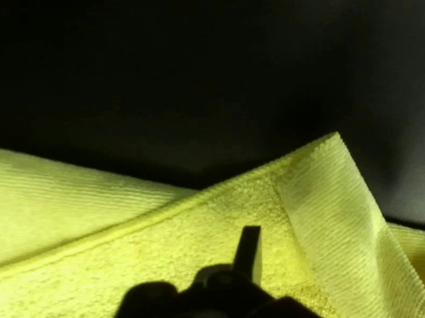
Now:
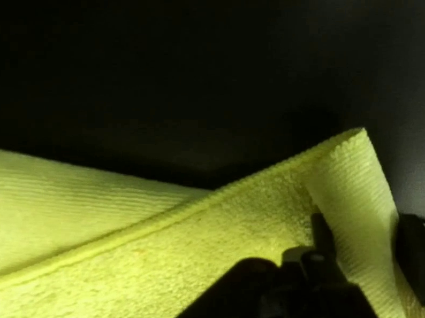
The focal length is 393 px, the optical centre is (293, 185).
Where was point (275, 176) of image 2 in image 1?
[256, 178]
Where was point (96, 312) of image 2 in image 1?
[96, 298]
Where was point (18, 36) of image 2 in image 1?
[29, 50]
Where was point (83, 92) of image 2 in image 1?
[86, 100]
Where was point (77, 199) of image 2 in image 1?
[80, 196]
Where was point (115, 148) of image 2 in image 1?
[114, 151]
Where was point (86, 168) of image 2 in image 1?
[89, 168]
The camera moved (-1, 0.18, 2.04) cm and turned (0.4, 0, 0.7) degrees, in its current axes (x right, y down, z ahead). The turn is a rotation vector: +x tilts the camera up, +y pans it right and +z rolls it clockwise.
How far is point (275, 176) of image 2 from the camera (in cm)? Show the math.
Same point in image 1: (256, 178)
Lens distortion: small
Without the rotation = (256, 178) rotated by (-0.4, 0, -0.7) degrees = (256, 181)
Disparity in x = 256 - 275 = -19 px
Pixels from centre = 256 - 293 = -37 px
Depth = (focal length · move right - pixels from centre · move ahead) / disparity = (393 · (-1) - (-37) · 2.04) / (-19) = (-393 - (-75.48)) / (-19) = -317.52 / (-19) = 16.7 cm
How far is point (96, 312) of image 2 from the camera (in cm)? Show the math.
Same point in image 1: (96, 298)
Lens distortion: small
Without the rotation = (96, 298) rotated by (-0.4, 0, -0.7) degrees = (97, 303)
Disparity in y = 303 - 312 = -9 px, too small to triangulate
Depth by eye ≈ 18.0 cm
